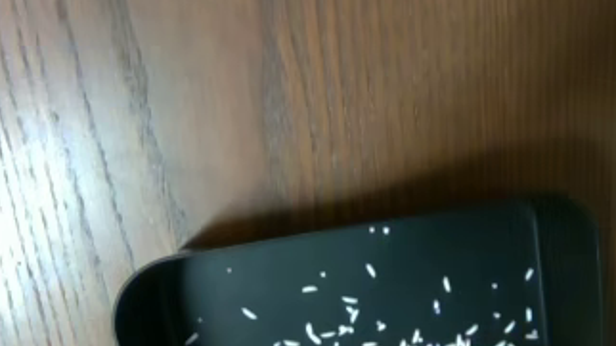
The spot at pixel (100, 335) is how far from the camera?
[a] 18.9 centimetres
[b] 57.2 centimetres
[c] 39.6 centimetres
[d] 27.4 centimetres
[d] 27.4 centimetres

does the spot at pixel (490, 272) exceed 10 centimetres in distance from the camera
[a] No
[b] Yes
[b] Yes

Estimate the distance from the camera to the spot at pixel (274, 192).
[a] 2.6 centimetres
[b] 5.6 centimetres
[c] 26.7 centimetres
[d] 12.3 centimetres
[c] 26.7 centimetres

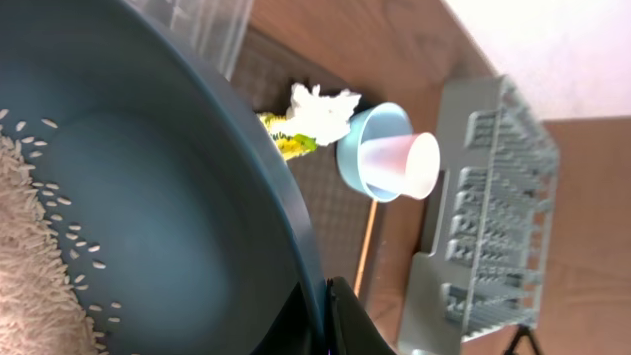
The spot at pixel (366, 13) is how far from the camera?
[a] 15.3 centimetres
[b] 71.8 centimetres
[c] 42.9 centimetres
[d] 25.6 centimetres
[c] 42.9 centimetres

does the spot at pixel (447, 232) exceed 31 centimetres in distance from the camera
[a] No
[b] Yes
[b] Yes

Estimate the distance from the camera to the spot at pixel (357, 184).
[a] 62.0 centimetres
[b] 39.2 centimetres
[b] 39.2 centimetres

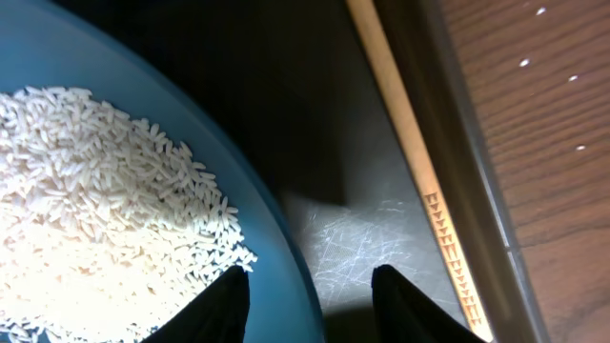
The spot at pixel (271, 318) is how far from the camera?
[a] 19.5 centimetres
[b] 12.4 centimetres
[b] 12.4 centimetres

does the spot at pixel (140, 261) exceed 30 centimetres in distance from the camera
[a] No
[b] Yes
[a] No

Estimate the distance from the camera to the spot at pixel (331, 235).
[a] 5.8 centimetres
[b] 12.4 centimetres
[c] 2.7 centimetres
[b] 12.4 centimetres

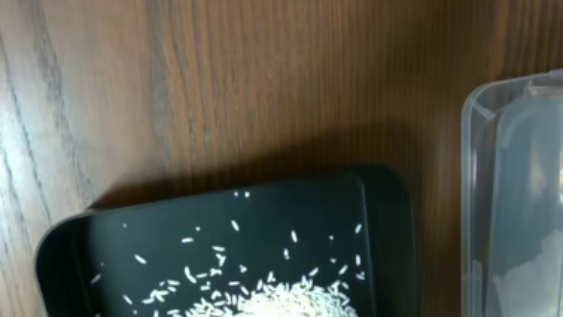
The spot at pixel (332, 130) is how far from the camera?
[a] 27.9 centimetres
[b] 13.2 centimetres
[a] 27.9 centimetres

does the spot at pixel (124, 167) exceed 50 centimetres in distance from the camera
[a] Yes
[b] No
[b] No

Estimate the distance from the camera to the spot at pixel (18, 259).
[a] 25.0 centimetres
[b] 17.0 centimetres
[a] 25.0 centimetres

